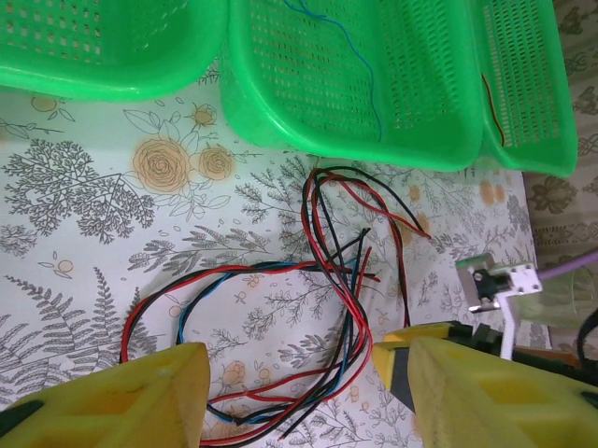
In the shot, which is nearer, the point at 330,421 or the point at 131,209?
the point at 131,209

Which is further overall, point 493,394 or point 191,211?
point 191,211

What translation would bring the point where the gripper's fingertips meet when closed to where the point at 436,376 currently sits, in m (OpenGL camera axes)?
(0.025, 0.004, 0.020)

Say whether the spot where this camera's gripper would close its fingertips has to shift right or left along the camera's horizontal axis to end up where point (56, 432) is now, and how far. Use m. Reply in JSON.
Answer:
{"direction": "left", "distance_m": 0.042}

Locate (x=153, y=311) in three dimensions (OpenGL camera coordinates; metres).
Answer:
(-0.100, -0.058, -0.243)

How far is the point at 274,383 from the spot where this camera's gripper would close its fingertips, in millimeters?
215

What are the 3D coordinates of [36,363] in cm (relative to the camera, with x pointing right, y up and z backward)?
(-14.9, -7.8, -20.3)

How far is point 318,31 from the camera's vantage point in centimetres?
36.9

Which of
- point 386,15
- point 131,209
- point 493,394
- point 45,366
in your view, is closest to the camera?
point 493,394

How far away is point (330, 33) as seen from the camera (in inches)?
14.93

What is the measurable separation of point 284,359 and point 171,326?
0.098m

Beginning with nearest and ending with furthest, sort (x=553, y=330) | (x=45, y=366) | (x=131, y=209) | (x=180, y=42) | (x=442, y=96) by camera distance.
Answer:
1. (x=180, y=42)
2. (x=45, y=366)
3. (x=131, y=209)
4. (x=442, y=96)
5. (x=553, y=330)

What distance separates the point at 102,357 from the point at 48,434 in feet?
0.621

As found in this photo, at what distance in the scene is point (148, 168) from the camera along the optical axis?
25.5 cm

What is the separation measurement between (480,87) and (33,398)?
15.96 inches

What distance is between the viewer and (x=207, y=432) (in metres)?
0.251

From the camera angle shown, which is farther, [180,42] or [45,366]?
[45,366]

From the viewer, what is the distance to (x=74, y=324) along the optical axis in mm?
215

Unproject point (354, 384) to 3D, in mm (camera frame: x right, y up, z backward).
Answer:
(49, -148, -336)

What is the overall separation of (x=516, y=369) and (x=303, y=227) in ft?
0.852

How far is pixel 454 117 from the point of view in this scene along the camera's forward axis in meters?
0.356

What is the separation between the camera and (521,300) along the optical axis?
50.2cm

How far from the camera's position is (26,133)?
215 mm

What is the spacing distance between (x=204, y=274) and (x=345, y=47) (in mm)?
285

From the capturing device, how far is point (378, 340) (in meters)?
0.362

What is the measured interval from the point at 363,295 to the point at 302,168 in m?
0.138

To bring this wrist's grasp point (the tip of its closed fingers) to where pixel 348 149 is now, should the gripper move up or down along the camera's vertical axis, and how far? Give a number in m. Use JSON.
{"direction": "up", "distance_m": 0.083}
